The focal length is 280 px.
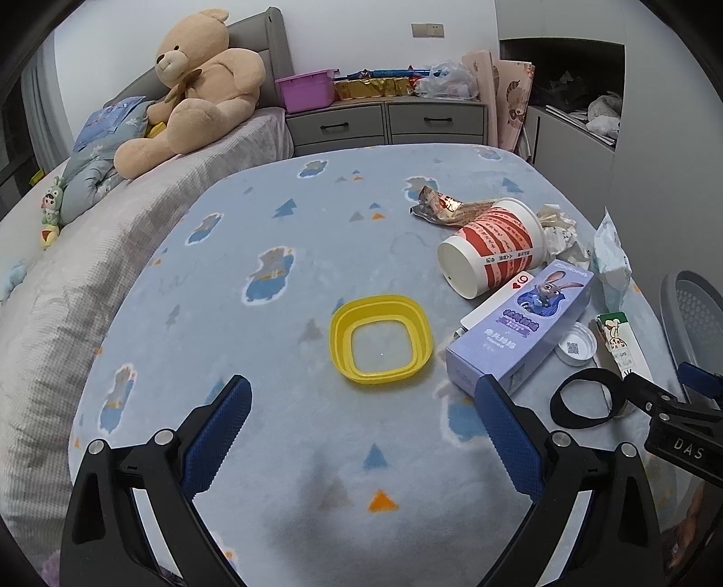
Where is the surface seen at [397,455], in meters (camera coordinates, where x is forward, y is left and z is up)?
(0.156, -0.021, -0.092)

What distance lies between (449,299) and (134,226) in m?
0.56

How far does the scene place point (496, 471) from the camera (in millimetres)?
137

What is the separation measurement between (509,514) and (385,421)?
4.17 inches

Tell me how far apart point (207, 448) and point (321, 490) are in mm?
105

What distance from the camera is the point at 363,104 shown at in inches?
39.08

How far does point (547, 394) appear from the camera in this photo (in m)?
0.16

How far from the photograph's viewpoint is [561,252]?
230mm

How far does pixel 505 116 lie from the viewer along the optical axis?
3.283 ft

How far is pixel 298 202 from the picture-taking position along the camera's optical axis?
385 mm

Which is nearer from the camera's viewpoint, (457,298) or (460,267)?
(460,267)

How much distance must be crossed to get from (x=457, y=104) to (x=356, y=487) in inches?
53.75

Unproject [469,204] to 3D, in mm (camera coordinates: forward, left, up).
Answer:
(271, -115, 113)

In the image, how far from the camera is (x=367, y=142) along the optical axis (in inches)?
44.38

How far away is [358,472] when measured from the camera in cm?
15.1

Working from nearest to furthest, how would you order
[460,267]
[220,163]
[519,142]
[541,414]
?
1. [541,414]
2. [460,267]
3. [220,163]
4. [519,142]

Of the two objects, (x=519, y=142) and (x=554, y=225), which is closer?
(x=554, y=225)
